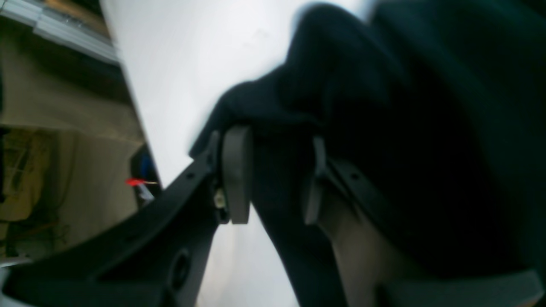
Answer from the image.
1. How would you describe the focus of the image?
Soft, with a blurred background.
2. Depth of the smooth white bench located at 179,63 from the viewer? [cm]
Maybe 28.1cm.
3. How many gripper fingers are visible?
Two gripper fingers are visible.
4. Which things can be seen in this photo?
The photo shows dark fabric, a white surface, a black gripper, a metal rail and a blurred background with a brownish floor.
